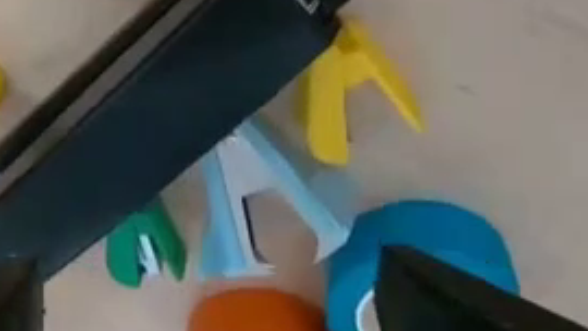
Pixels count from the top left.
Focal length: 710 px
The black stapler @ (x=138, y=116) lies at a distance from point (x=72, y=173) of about 2.6 cm.
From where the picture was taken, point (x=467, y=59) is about 21.8 cm away.
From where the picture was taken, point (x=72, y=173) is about 18.4 cm away.
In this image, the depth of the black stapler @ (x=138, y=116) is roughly 17.8 cm.
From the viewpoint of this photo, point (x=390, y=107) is 22.8 cm away.
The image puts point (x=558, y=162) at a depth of 23.7 cm.
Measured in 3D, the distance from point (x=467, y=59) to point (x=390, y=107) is 2.6 cm.
